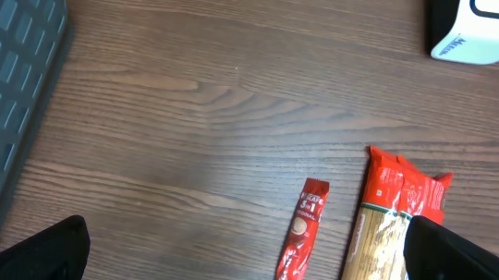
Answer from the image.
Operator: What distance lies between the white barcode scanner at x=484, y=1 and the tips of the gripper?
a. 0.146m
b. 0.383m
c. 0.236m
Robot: b. 0.383m
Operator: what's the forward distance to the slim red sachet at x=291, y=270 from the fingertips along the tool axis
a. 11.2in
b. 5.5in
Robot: b. 5.5in
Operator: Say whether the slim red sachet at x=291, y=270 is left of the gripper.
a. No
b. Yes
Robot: a. No
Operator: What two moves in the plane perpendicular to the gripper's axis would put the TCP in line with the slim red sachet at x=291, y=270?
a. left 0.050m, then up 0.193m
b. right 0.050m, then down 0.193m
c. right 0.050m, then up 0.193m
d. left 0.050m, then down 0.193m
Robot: b. right 0.050m, then down 0.193m
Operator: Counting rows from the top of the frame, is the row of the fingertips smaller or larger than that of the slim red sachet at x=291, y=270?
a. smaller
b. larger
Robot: a. smaller
